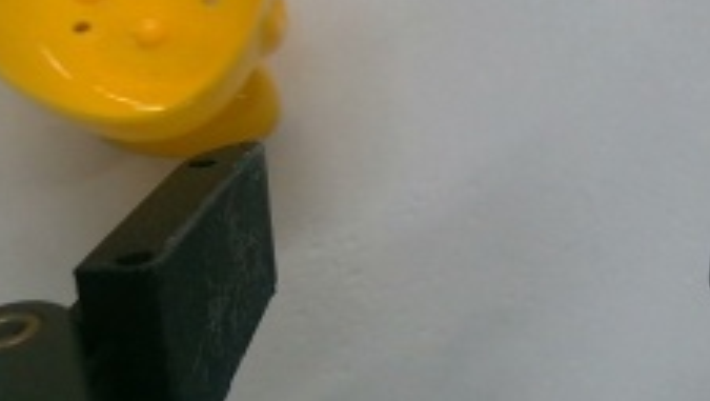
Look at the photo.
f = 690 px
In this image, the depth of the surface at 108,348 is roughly 8 cm.
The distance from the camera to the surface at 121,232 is 8 cm.
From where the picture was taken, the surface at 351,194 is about 19 cm away.
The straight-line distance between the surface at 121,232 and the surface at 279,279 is 9 cm.
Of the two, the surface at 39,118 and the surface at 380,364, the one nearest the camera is the surface at 380,364.
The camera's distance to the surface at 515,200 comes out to 18 cm.
